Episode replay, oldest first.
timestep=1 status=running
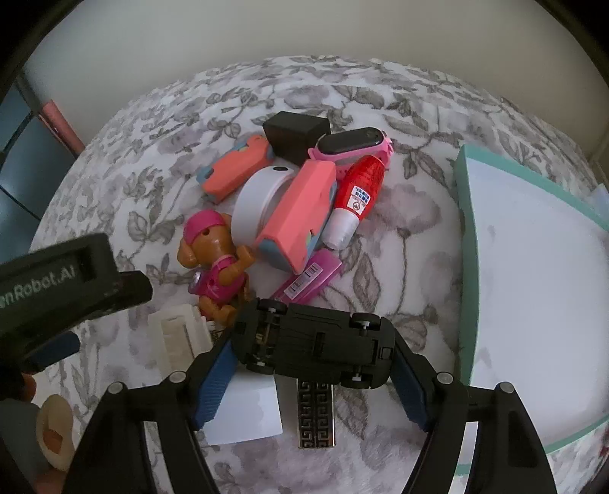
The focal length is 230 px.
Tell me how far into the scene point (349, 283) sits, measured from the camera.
14.5 centimeters
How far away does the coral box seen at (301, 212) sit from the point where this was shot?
11.8 centimeters
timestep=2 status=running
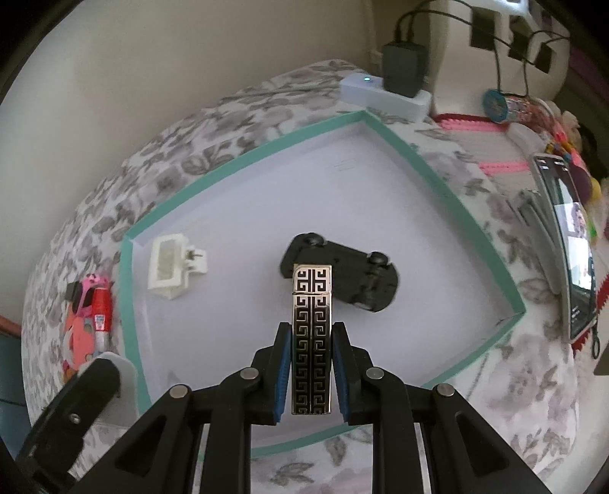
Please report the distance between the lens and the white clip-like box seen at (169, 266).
16.8 centimeters
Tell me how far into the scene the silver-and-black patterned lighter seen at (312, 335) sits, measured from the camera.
11.1 centimeters
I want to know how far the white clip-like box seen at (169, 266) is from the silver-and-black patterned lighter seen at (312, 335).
13.4 centimeters
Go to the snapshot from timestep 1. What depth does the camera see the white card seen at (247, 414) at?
9.6 centimeters
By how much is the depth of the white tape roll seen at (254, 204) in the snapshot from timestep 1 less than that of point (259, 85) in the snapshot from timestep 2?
19.1 centimeters
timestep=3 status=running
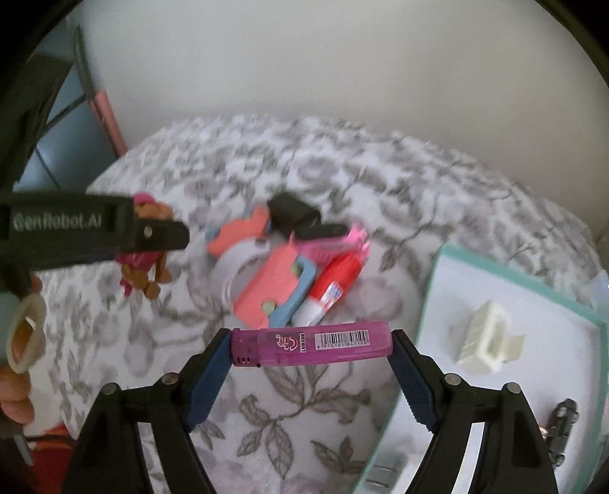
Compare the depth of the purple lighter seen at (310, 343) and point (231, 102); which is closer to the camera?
the purple lighter seen at (310, 343)
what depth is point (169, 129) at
56.9 centimeters
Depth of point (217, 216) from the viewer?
26.6 centimeters
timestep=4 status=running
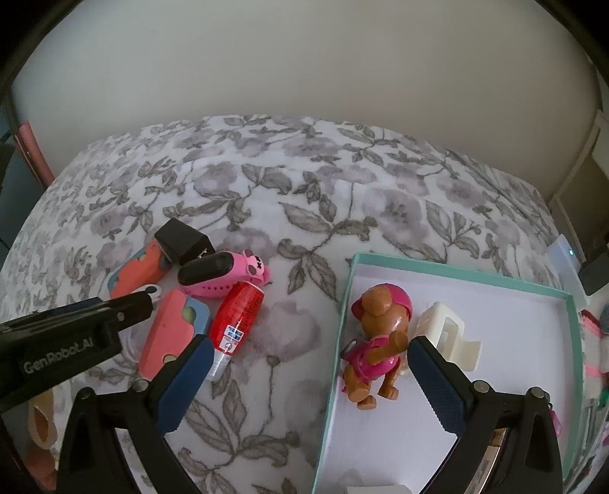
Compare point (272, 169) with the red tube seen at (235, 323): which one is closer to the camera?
the red tube seen at (235, 323)
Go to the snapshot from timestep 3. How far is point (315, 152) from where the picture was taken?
32.5 centimeters
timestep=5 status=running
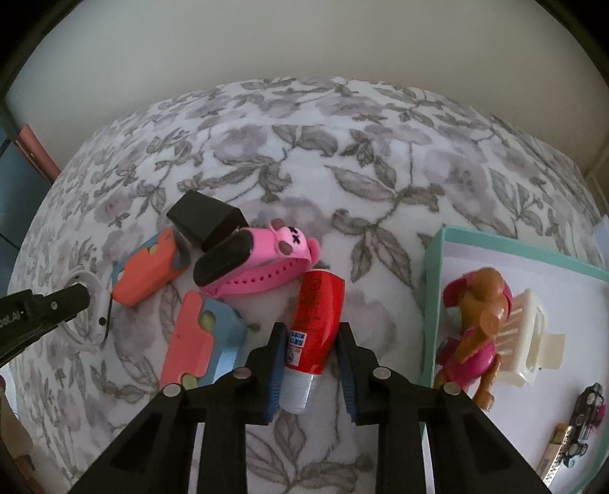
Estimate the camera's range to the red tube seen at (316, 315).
10.9 centimeters
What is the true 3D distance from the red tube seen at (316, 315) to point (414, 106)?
27.3 centimeters
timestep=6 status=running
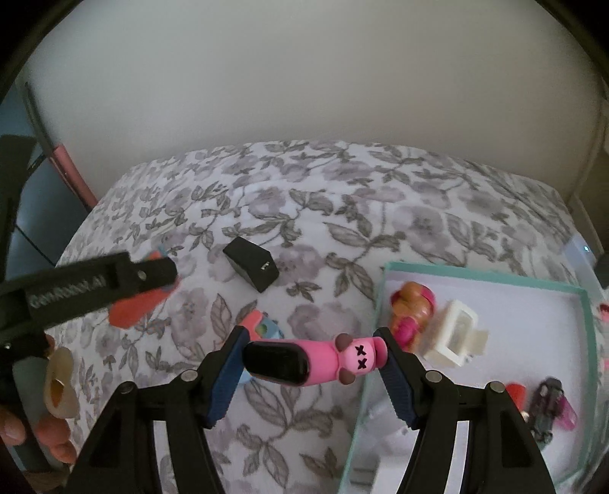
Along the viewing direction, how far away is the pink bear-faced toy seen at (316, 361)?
7.7 centimeters
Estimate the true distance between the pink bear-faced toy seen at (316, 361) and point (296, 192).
26.0 centimeters
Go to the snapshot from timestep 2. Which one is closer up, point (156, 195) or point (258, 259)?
point (258, 259)
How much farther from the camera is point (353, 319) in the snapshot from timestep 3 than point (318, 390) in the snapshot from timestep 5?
6.8 centimeters
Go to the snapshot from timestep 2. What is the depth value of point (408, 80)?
17.4 centimeters
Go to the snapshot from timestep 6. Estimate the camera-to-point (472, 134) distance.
30.4 centimeters
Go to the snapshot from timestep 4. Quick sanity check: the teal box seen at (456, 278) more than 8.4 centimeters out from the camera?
yes
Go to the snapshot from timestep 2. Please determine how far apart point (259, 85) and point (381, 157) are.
29.0 centimeters
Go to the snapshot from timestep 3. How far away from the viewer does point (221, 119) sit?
50.1 centimeters
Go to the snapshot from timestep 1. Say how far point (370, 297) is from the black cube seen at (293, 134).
12.8 centimeters
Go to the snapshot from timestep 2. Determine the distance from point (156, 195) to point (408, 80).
33.3 centimeters
